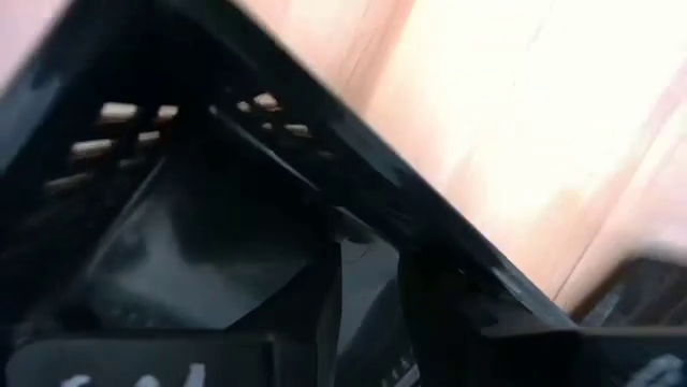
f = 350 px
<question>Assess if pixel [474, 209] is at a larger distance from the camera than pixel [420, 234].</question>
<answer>Yep.</answer>
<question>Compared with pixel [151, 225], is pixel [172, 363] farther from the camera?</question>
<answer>Nope.</answer>
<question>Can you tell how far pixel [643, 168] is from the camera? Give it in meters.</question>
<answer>0.158 m.</answer>
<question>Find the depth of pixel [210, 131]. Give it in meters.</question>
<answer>0.096 m.</answer>
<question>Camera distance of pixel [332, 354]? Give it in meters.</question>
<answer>0.081 m.</answer>
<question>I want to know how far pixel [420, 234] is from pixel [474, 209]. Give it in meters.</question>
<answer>0.063 m.</answer>
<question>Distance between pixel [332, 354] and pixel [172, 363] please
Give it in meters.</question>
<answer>0.053 m.</answer>
